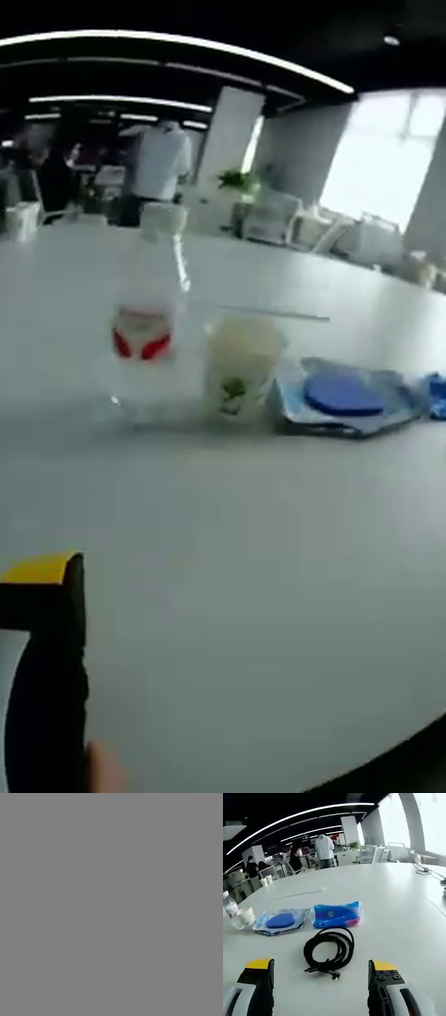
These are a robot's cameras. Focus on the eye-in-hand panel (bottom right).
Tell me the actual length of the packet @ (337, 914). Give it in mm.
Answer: 131 millimetres
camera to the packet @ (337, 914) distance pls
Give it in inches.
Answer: 12.8 inches
